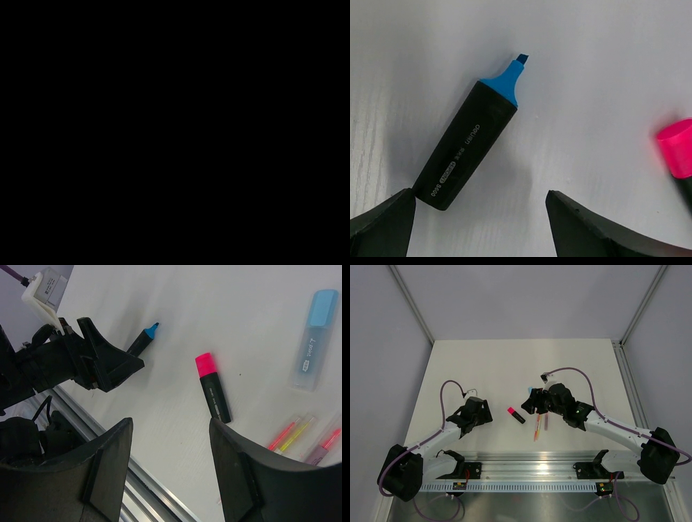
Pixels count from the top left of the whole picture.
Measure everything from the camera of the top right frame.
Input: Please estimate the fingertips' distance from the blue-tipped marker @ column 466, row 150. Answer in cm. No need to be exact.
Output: About 3 centimetres.
